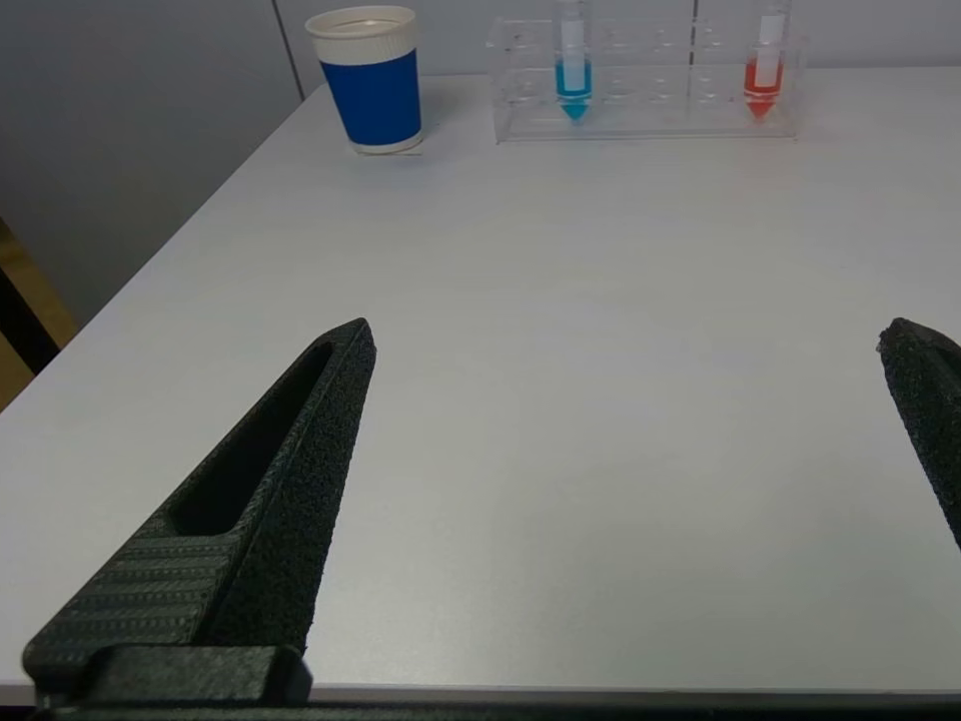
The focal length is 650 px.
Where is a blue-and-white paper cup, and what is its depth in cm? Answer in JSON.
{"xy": [363, 36], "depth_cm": 44.4}
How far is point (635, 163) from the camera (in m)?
0.48
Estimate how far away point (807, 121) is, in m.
0.53
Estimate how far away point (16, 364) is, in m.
0.97
